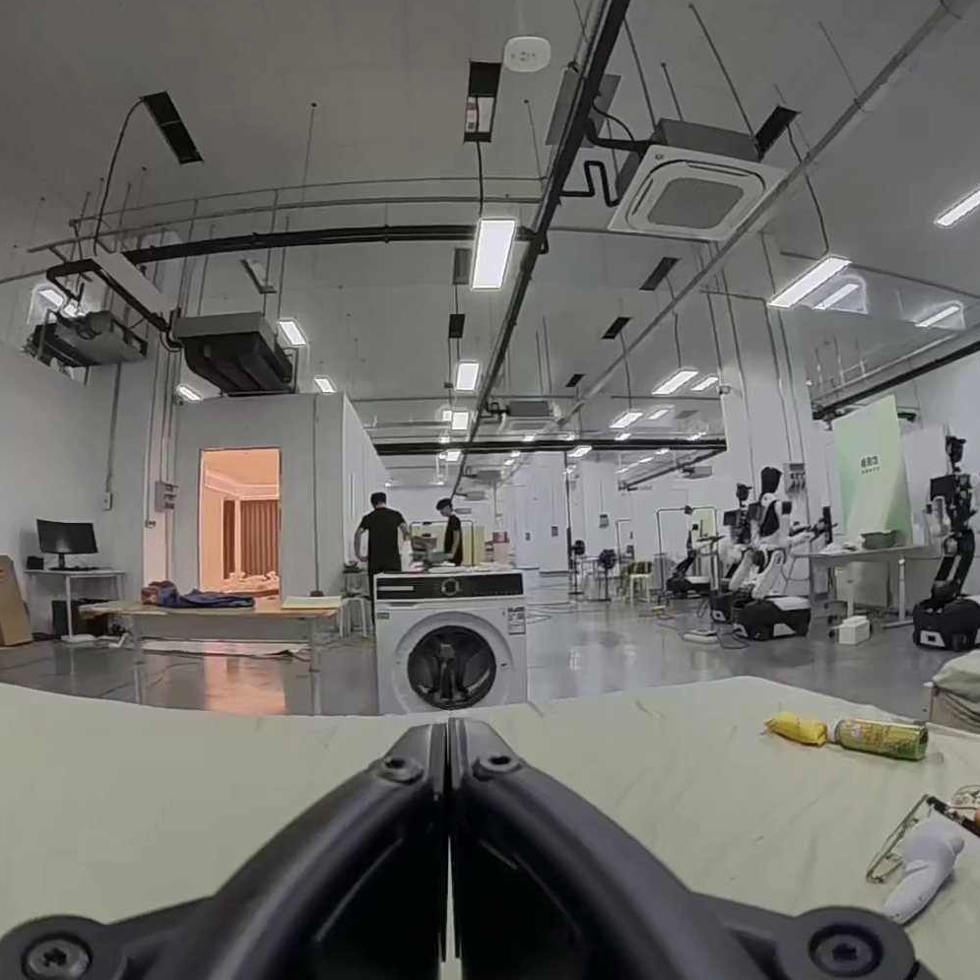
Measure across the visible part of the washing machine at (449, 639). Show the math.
True size ≈ 58.7 cm
Endpoints: (375, 642), (525, 636)
Size in pixels = √((525 − 375)² + (642 − 636)²) = 150 px
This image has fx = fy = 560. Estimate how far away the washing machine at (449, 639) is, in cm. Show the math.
Depth = focal length × true size / size in pixels = 560 × 58.7 / 150 = 219.1 cm
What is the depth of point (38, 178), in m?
4.837
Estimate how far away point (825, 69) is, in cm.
369.2
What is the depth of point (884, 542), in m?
4.139
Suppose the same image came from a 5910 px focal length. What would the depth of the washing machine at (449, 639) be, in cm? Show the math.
Depth = focal length × true size / size in pixels = 5910 × 58.7 / 150 = 2312.8 cm
